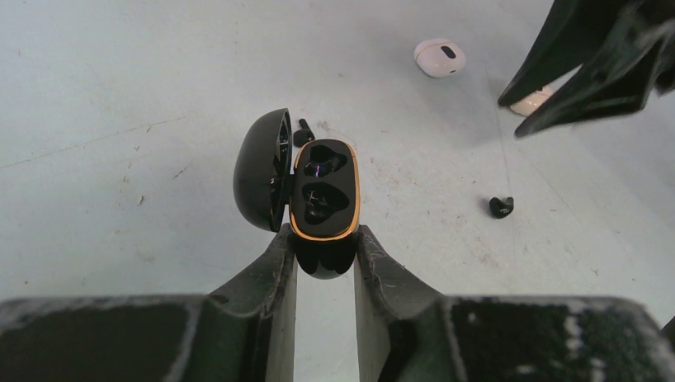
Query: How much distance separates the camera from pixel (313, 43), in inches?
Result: 14.3 in
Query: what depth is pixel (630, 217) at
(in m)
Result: 0.331 m
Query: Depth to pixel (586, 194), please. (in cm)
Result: 33.4 cm
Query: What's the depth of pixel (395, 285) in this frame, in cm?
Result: 8.6 cm
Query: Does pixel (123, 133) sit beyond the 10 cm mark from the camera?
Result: Yes
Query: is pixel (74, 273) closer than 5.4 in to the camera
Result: No
